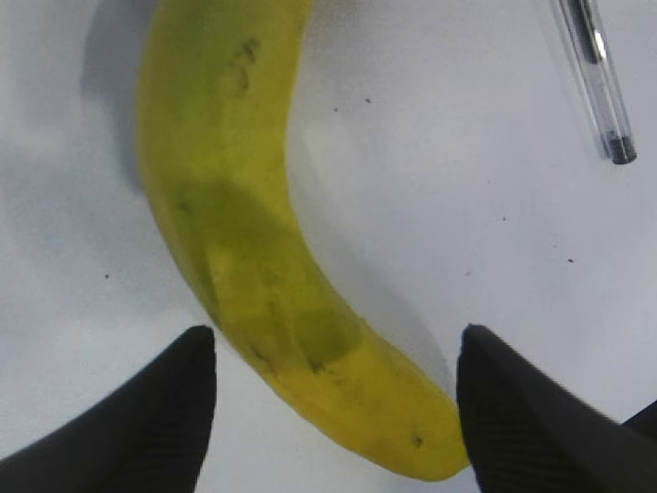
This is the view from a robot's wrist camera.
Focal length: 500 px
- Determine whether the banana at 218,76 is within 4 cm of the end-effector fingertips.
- No
